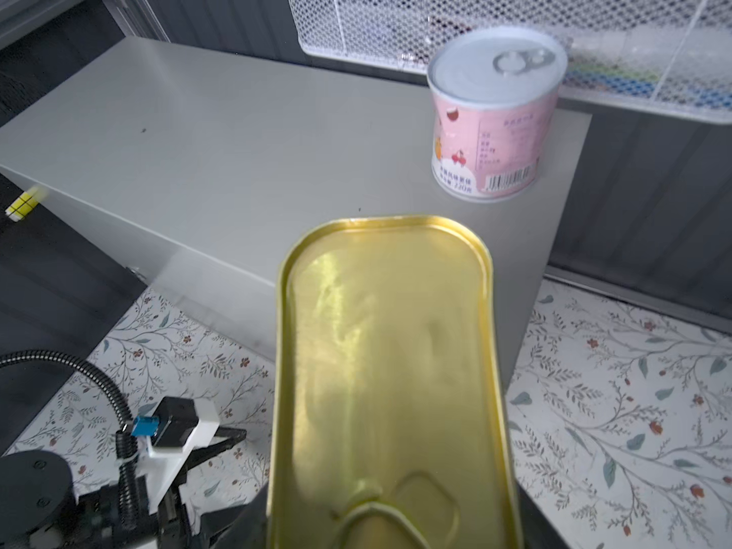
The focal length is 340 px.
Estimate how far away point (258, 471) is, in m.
0.493
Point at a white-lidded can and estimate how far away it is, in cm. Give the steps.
Location: (494, 74)
Edge pixels: (432, 95), (547, 128)
Size in pixels = sqrt((547 - 432)**2 + (128 - 95)**2) = 120 px
Real size ~ 6.6 cm
Depth = focal length * real size / size in pixels = 340 * 6.6 / 120 = 18.7 cm
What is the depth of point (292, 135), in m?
0.283
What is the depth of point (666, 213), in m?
0.449
